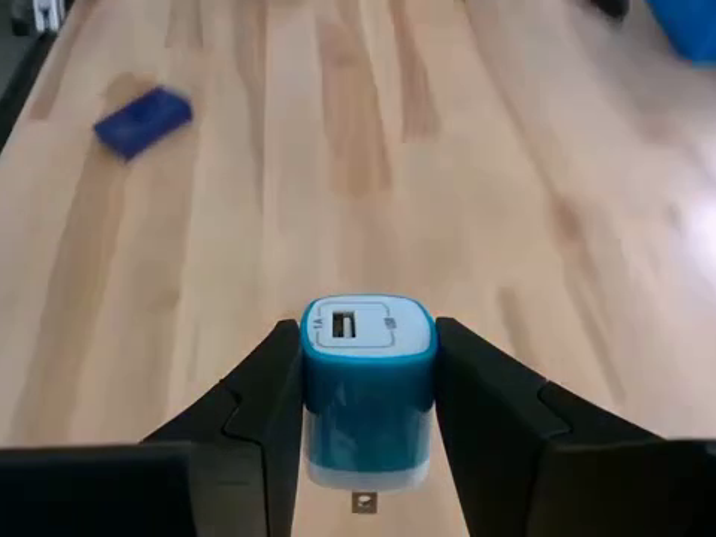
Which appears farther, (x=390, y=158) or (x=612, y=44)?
(x=612, y=44)

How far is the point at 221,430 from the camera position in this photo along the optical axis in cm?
6.1

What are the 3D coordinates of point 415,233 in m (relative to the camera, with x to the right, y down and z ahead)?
(0.035, -0.022, 0.303)

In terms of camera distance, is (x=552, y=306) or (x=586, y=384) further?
(x=552, y=306)

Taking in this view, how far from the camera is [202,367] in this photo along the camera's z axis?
24.8 cm

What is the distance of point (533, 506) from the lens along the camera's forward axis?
0.064 meters

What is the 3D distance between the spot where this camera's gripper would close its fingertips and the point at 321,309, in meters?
0.015

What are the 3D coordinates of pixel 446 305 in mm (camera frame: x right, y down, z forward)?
(49, 20, 275)

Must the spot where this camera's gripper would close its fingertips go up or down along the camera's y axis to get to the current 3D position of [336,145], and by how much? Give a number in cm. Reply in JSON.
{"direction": "up", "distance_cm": 10.5}

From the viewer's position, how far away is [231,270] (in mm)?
281

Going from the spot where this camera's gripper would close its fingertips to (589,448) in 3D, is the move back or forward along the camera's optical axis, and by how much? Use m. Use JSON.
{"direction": "back", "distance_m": 0.054}

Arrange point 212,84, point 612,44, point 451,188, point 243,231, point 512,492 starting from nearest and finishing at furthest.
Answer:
1. point 512,492
2. point 243,231
3. point 451,188
4. point 212,84
5. point 612,44

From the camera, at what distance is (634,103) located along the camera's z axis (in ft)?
1.258

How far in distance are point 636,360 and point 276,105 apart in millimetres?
291

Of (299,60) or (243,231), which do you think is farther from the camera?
(299,60)

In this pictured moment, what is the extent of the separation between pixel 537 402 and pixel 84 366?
244 millimetres

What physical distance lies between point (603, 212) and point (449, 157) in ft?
0.344

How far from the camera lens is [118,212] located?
30.2cm

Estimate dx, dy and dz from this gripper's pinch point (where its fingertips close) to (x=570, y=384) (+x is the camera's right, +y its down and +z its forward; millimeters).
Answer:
(103, 41, 142)

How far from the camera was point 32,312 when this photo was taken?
0.850 feet

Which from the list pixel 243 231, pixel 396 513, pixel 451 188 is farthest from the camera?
pixel 451 188

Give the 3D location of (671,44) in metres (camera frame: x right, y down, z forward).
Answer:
(0.274, -0.196, 0.433)

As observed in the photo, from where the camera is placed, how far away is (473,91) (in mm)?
385

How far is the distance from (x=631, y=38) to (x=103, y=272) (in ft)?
1.545

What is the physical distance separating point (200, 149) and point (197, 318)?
0.447ft

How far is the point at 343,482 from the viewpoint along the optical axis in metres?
0.101

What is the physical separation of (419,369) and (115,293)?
0.229 metres
